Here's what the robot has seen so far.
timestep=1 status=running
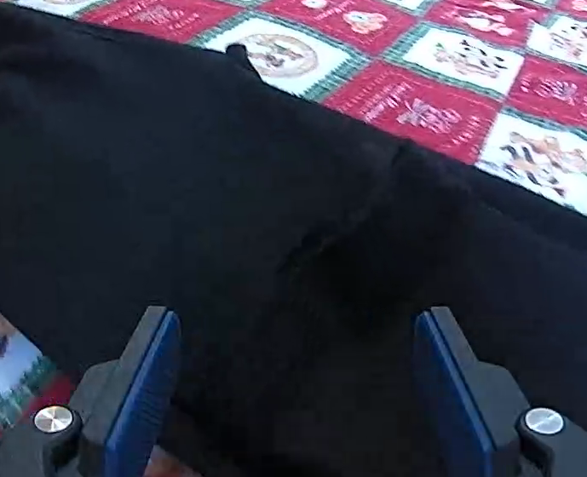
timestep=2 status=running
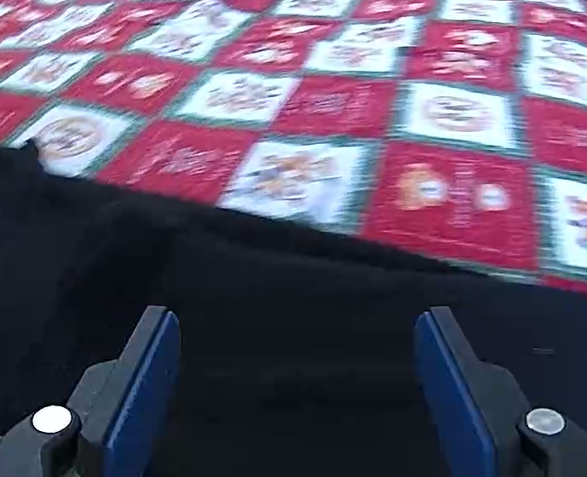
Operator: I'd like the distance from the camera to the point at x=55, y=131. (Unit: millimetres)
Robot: Roughly 349 mm from the viewpoint.
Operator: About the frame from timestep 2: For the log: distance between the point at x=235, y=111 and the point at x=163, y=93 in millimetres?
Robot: The distance is about 68 mm.
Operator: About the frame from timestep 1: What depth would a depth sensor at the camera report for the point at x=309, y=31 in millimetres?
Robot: Maybe 322 mm.
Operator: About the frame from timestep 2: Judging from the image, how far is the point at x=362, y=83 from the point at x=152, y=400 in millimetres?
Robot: They're about 352 mm apart.
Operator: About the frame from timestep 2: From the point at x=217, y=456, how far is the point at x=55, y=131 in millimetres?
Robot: Close to 271 mm.
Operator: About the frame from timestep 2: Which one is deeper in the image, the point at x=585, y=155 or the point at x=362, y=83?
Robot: The farther one is the point at x=362, y=83.
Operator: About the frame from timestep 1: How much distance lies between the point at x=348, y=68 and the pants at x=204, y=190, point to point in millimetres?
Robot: Looks like 145 mm.
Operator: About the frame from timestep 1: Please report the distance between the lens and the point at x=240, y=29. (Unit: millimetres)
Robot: 316 mm.
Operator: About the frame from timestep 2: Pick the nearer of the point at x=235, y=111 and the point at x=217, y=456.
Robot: the point at x=217, y=456
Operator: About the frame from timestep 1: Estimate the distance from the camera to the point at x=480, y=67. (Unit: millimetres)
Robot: Somewhere near 321 mm.
